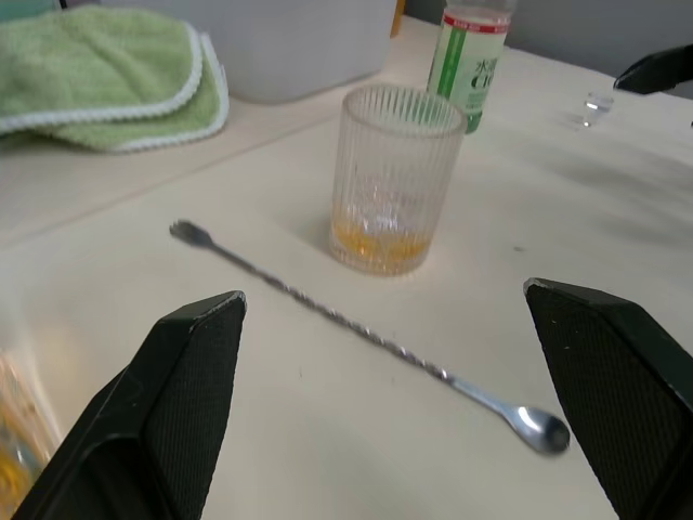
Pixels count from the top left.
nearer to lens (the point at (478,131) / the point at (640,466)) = point at (640,466)
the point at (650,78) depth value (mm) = 308
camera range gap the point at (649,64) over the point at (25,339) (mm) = 89
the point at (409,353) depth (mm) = 228
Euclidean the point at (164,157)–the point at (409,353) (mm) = 270
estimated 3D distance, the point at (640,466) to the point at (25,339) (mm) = 259
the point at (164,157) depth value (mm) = 364
